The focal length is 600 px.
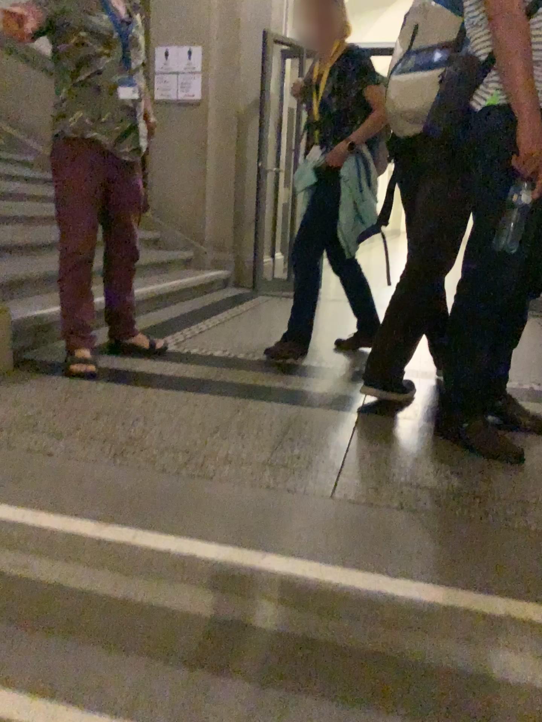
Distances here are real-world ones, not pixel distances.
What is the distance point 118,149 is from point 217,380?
3.36 ft

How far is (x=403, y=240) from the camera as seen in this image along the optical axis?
2.76 metres

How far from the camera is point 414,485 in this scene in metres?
1.53

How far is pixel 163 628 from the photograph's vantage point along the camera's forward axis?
1190 millimetres

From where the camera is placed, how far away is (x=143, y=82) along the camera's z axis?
2.42m

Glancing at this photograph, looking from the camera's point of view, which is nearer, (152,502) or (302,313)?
(152,502)

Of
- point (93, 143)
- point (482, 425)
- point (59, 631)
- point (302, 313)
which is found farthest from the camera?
point (302, 313)

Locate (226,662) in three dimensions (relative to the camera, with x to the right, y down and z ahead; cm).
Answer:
(-8, 57, 111)

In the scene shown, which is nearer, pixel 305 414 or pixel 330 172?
pixel 305 414

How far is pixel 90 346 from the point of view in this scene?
251cm

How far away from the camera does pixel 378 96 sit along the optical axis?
2.61 meters

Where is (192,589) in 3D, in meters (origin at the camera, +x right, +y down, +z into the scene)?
(-0.16, 0.50, 1.28)

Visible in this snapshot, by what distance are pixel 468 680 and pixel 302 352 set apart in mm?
1877

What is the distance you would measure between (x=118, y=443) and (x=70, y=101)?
4.64ft

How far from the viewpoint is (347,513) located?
53.9 inches

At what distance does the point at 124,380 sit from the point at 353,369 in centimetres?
97

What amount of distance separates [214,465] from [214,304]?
2.66 meters

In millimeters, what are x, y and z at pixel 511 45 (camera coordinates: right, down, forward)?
(589, -753, 1474)

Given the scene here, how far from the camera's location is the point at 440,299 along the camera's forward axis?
81.8 inches

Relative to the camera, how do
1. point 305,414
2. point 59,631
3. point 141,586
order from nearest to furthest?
point 59,631 → point 141,586 → point 305,414

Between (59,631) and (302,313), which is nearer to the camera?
(59,631)

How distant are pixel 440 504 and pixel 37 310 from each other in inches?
92.3

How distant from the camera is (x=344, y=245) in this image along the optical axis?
114 inches
